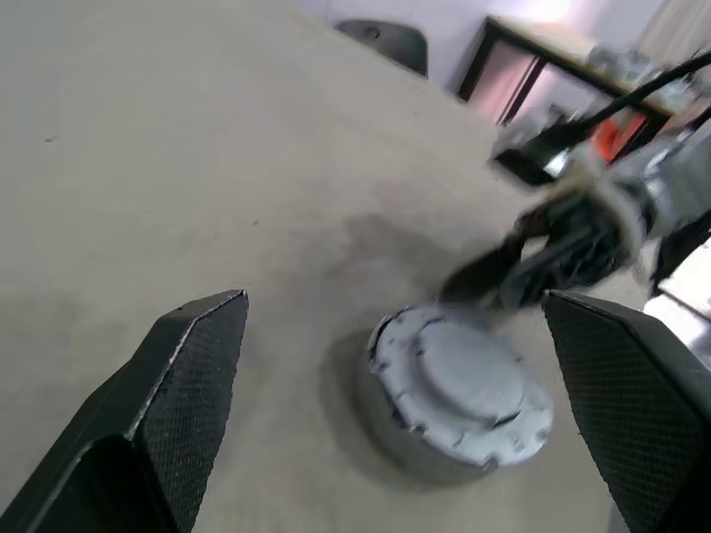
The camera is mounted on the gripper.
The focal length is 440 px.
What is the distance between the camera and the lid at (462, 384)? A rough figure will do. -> 19 cm
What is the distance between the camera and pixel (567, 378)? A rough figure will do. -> 10 cm
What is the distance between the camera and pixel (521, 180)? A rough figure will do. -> 29 cm
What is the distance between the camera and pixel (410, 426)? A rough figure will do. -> 18 cm
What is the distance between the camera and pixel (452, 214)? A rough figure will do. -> 40 cm
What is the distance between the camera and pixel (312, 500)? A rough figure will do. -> 18 cm
